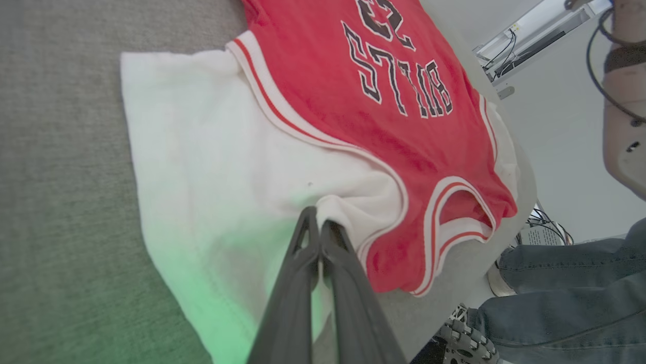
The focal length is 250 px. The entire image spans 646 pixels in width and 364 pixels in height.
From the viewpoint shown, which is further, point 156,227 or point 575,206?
point 575,206

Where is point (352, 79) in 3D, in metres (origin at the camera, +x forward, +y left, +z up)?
(0.184, -0.021, 0.074)

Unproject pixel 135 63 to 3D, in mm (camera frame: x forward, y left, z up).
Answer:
(103, 79, 50)

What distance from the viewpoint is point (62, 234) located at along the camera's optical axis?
0.266 feet

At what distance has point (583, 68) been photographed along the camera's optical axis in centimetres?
109.0

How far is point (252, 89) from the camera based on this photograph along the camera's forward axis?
0.425 ft

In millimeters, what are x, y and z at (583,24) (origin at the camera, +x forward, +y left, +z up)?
(1070, -1178, 709)

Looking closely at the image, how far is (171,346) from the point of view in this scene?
9.4 cm

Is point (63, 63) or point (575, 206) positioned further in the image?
point (575, 206)

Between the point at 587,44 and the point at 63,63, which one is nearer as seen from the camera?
the point at 63,63

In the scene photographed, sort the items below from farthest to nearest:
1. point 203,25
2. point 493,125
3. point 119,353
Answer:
1. point 493,125
2. point 203,25
3. point 119,353

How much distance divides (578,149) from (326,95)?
1.528m

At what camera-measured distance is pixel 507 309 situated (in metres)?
0.550

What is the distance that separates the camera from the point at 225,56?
0.412 ft

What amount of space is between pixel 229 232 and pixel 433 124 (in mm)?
220

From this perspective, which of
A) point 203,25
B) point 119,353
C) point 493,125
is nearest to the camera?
point 119,353

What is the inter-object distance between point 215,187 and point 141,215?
2.8cm

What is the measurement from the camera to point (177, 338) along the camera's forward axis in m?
0.095

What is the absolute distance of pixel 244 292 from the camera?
100 mm

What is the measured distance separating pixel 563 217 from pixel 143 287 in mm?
1654

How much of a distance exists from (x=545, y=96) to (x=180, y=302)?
5.468 ft

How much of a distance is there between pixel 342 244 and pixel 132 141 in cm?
9.0

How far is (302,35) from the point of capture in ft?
0.540
